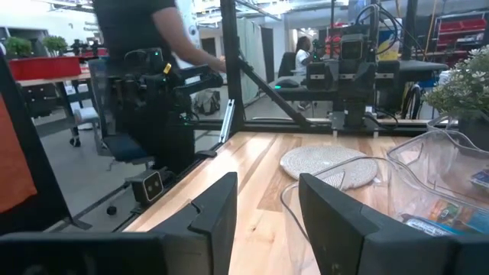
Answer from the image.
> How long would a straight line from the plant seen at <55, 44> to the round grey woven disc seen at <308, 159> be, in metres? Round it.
3.0 meters
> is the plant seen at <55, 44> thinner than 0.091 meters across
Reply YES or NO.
NO
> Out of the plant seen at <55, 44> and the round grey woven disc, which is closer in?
The round grey woven disc
